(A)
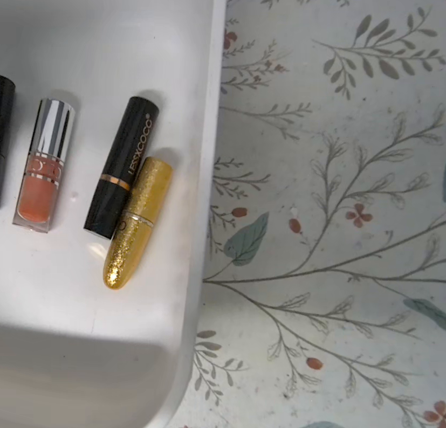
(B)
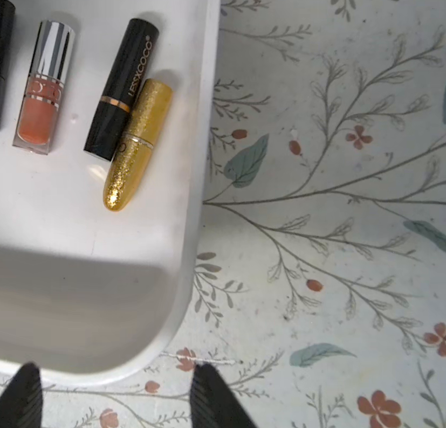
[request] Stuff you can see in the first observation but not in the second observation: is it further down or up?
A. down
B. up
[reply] B.
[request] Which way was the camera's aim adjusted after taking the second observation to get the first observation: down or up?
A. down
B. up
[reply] B.
